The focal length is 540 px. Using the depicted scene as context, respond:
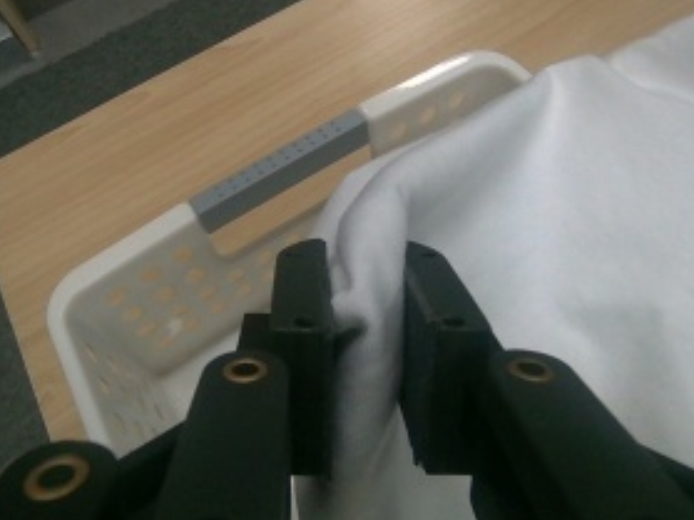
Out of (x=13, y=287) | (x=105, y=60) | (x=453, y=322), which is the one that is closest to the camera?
(x=453, y=322)

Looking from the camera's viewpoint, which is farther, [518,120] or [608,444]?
[518,120]

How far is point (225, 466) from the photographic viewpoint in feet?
0.179

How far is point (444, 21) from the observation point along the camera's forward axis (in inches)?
14.34

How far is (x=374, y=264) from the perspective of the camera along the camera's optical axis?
0.093 metres

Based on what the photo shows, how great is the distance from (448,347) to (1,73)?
5.023 ft

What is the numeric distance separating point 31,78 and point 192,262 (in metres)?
1.320

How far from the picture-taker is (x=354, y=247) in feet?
0.313

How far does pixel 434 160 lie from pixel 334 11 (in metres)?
0.301

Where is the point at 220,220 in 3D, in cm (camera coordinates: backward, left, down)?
(-21.1, 5.1, -1.6)

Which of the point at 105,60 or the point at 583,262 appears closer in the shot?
the point at 583,262

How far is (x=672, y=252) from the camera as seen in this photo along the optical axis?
4.50 inches

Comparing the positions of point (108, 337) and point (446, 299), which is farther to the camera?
point (108, 337)

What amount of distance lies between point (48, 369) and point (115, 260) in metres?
0.111

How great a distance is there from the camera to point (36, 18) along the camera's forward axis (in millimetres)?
1349

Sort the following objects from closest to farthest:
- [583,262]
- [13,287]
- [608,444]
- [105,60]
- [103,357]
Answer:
[608,444]
[583,262]
[103,357]
[13,287]
[105,60]

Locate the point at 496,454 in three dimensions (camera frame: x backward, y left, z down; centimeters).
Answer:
(-7.0, -1.9, 2.5)

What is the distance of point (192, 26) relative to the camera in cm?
128.3

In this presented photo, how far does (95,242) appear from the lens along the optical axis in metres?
0.300

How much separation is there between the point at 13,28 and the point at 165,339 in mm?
1333

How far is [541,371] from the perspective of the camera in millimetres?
72

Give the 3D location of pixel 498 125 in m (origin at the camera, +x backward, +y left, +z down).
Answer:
(-0.133, -0.036, -0.032)

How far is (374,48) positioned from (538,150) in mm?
251
